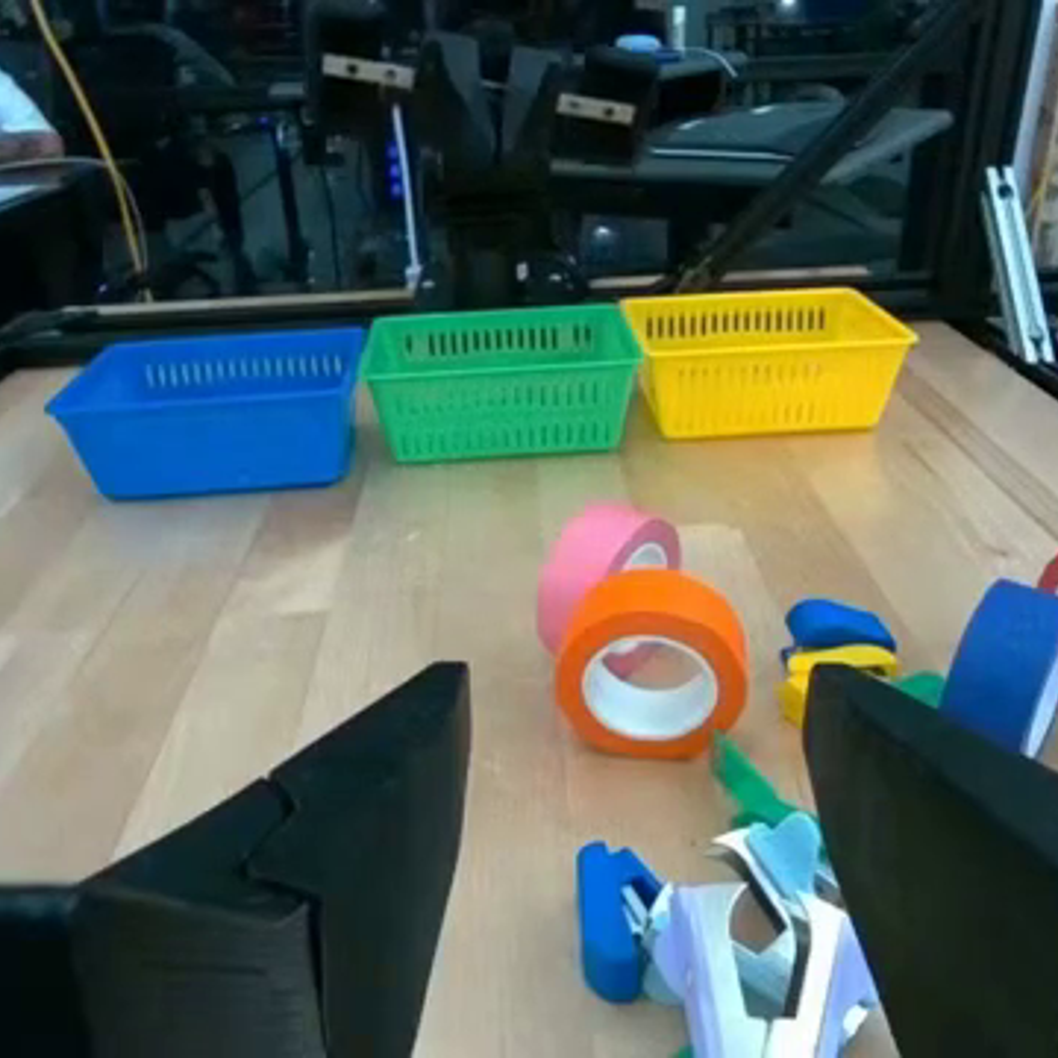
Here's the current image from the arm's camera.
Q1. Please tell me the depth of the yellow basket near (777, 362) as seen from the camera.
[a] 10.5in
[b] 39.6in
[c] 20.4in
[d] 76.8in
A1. [c]

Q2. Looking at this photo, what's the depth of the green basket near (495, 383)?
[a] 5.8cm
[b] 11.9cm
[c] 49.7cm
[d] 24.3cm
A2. [c]

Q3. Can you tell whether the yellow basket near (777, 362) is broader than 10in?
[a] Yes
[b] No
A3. [b]

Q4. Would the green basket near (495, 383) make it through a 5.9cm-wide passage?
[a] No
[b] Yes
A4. [a]

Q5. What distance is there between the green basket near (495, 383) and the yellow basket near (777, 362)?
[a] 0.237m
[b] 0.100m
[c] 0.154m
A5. [c]

